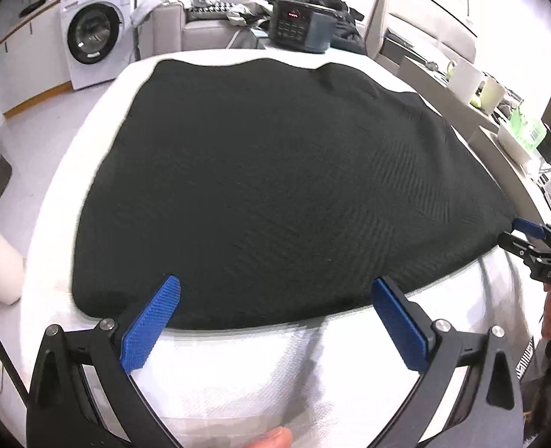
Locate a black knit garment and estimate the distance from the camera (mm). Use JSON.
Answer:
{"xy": [281, 184], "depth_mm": 203}

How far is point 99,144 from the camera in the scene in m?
0.20

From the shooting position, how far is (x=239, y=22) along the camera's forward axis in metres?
1.10

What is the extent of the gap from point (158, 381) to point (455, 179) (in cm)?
41.1

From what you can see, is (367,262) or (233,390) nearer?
(233,390)

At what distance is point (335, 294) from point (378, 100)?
348 mm

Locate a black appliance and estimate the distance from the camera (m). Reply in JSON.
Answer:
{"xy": [300, 27], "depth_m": 0.723}

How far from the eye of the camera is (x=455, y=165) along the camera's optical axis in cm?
28.2

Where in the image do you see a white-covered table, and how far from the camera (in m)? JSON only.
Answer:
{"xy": [266, 370], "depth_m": 0.126}

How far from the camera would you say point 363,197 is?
0.692ft

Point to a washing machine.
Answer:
(91,38)

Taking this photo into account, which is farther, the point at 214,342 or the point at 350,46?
the point at 350,46

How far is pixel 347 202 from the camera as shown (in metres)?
0.20

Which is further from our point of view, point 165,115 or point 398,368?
point 165,115

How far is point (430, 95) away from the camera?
60.7 cm

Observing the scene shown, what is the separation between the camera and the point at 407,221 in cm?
20.7

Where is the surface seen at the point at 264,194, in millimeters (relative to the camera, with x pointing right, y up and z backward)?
(-9, 25, -193)

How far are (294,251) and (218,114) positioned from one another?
0.597 feet

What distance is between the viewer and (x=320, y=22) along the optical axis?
704 mm

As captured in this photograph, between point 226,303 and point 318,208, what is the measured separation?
0.11 m

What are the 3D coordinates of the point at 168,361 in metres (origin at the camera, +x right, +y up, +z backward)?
(-0.068, -0.089, -0.117)
